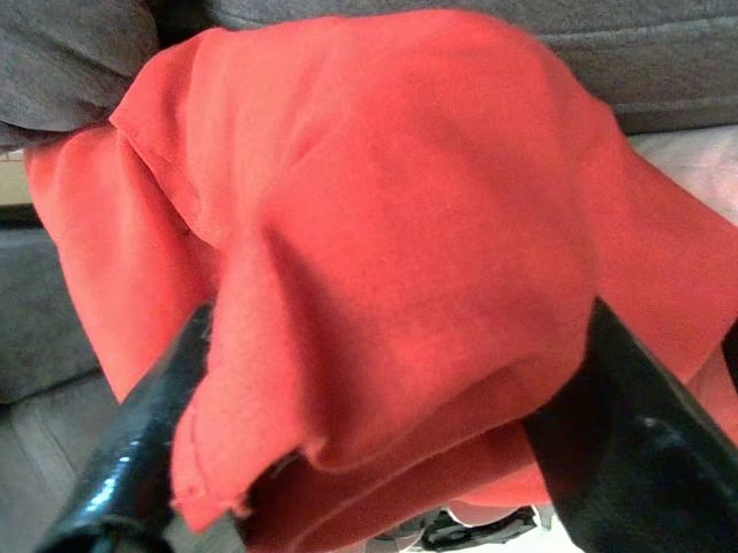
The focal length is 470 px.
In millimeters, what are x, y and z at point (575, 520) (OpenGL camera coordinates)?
(30, -36, -66)

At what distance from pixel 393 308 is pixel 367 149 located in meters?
0.023

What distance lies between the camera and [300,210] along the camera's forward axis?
63 millimetres

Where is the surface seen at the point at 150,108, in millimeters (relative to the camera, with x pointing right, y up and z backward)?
(-66, 50, -144)

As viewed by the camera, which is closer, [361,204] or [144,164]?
[361,204]

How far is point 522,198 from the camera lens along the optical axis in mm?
61

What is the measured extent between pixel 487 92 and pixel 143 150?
11.2cm

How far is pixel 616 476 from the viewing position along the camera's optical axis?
0.061 meters

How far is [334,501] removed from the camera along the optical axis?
0.061 meters

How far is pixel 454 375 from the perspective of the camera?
55 millimetres

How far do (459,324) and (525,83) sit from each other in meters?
0.042

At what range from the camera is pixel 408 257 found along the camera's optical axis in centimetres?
5.7

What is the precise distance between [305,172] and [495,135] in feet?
0.089

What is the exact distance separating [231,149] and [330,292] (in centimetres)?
8.2

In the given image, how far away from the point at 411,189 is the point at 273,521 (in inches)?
1.86

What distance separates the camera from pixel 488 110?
0.223 feet

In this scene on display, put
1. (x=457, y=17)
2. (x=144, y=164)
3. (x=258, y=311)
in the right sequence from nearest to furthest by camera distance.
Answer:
1. (x=258, y=311)
2. (x=457, y=17)
3. (x=144, y=164)

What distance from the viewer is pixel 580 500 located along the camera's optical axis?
0.214 feet

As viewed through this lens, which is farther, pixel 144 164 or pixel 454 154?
pixel 144 164

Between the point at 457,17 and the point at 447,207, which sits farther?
the point at 457,17

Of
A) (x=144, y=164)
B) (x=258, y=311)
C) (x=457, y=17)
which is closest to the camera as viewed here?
(x=258, y=311)

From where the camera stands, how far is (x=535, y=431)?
7.0cm

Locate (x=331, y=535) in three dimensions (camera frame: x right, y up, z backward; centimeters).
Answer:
(-0.5, -4.1, -7.3)
